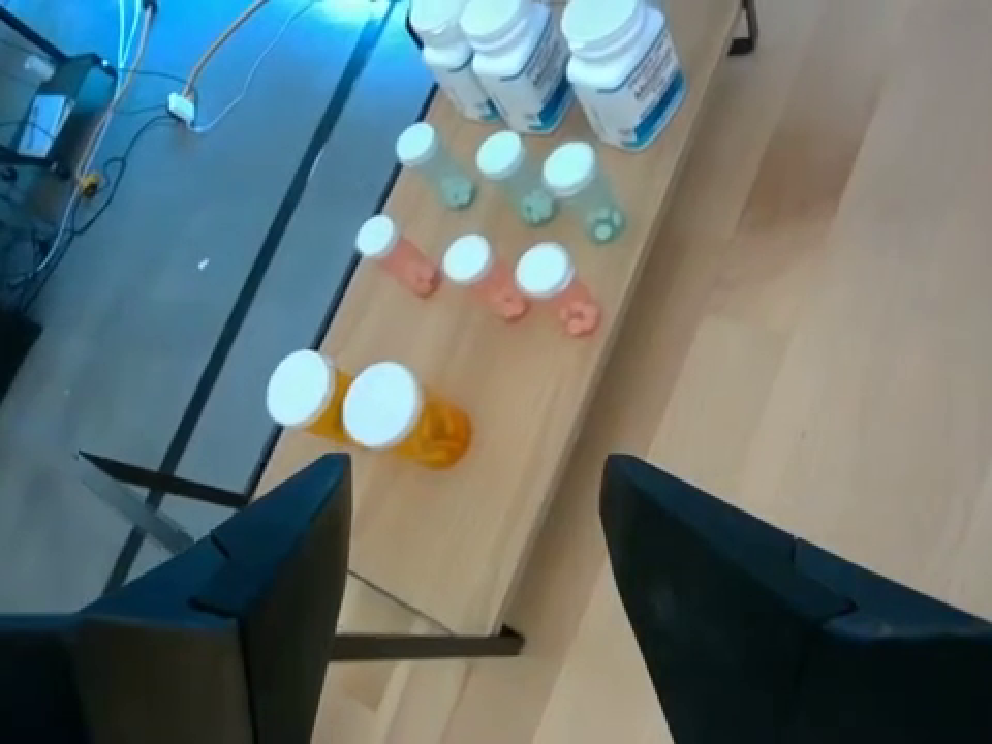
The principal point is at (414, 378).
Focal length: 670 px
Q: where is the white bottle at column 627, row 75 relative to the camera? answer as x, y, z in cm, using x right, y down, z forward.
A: 10.8, -15.5, 34.0
